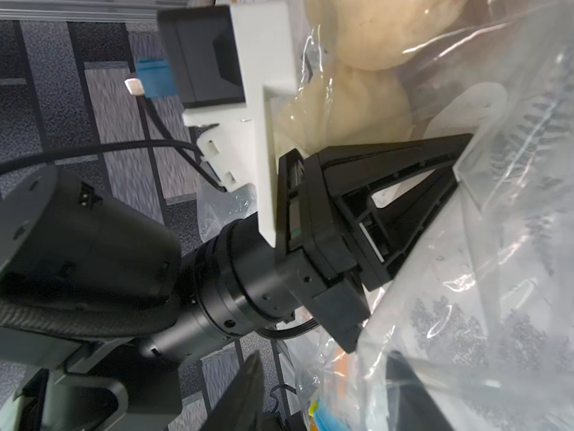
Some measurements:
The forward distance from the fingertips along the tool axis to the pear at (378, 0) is 77 mm.
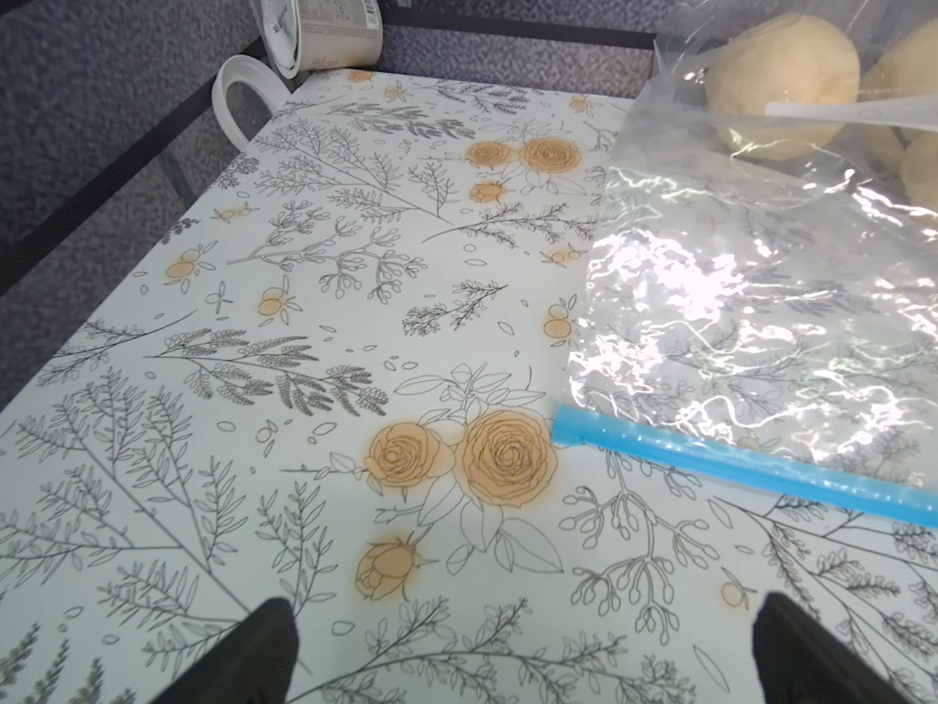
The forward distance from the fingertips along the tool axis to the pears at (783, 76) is 231 mm.
